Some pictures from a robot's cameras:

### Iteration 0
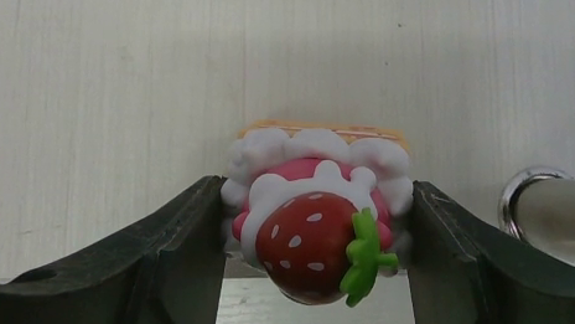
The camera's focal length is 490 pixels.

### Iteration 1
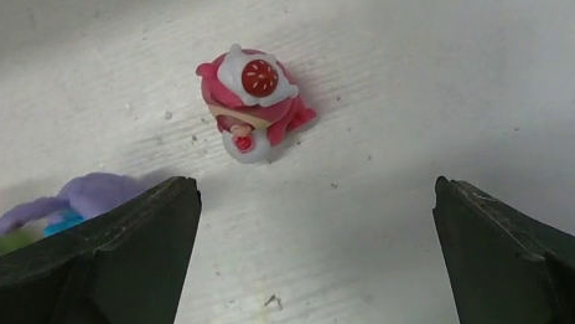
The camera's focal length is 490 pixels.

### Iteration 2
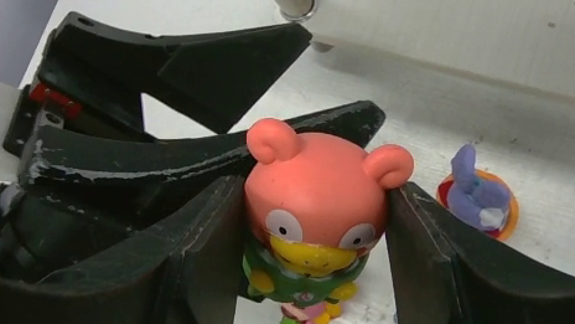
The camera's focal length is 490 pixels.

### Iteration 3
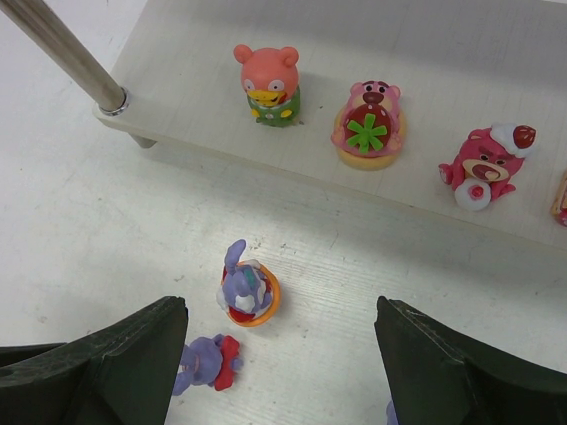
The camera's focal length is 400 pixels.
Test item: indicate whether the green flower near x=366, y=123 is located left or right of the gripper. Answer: right
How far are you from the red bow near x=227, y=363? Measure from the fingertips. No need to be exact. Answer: 190 mm
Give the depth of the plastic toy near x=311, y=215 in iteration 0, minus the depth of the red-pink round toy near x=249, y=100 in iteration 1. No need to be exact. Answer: -69 mm
